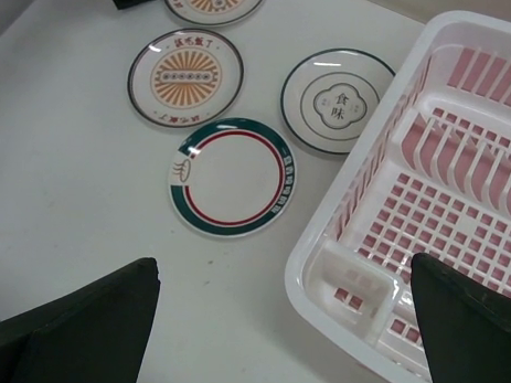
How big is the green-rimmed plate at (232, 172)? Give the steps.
Physical span ≈ 17.8 cm
Edges: (169, 177), (295, 177)
Span in the image = 295 - 169 = 126 px
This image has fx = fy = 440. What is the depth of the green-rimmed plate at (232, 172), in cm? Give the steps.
Distance = focal length · physical span / span in the image = 440 · 17.8 / 126 = 62.2 cm
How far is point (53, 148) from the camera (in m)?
0.644
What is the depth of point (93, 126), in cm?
65.3
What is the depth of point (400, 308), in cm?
51.3
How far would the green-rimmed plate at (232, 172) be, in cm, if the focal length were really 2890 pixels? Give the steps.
Distance = focal length · physical span / span in the image = 2890 · 17.8 / 126 = 408.3 cm
